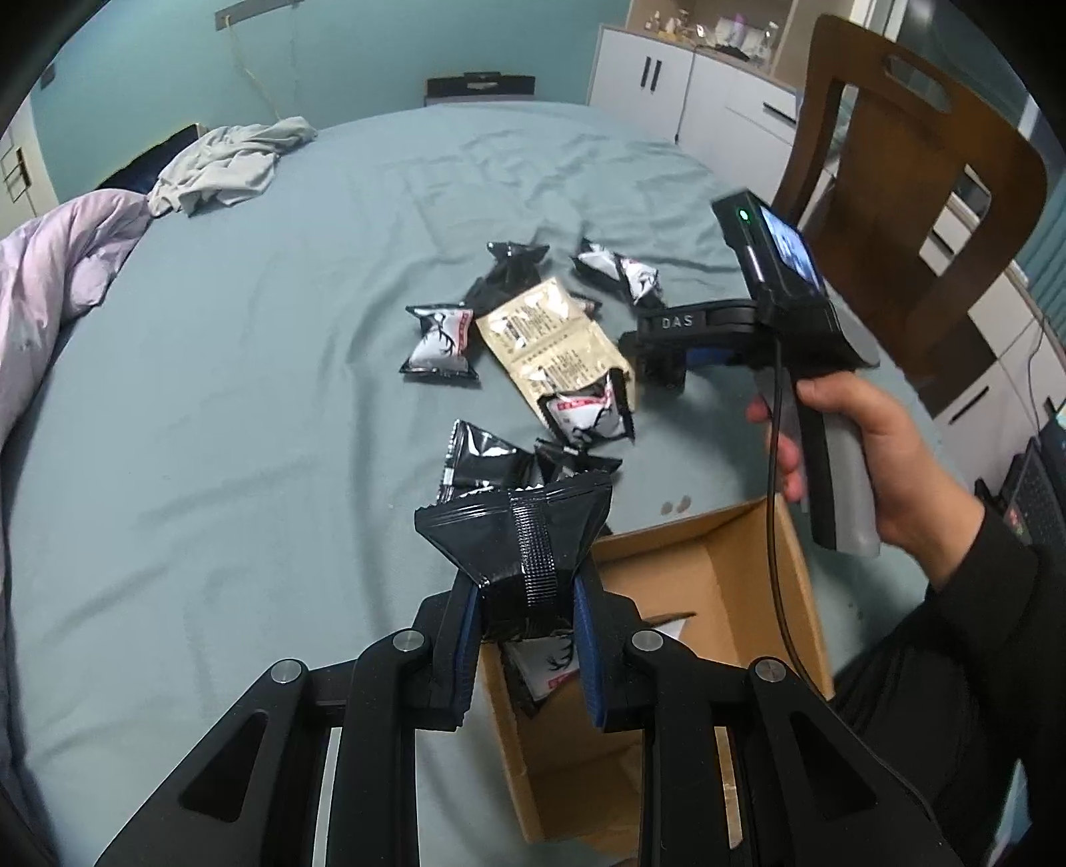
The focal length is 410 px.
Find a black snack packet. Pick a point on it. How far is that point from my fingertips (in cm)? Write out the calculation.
Where the fingertips would meet: at (528, 562), depth ≈ 13.1 cm
Black snack packet: at (479, 459), depth ≈ 23.6 cm
Forward = object depth - fingertip depth = 23.6 - 13.1 = 10.5 cm
Right of the fingertips ≈ -2.9 cm
Down from the fingertips ≈ -3.2 cm
Straight-line distance = √(forward² + right² + down²) = √(10.5² + (-2.9)² + (-3.2)²) = 11.4 cm
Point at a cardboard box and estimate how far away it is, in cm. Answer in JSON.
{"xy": [571, 777], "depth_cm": 18.4}
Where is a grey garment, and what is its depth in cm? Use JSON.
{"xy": [242, 161], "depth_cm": 41.2}
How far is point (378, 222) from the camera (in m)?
0.39
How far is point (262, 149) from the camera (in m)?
0.45
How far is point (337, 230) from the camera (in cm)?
37.6
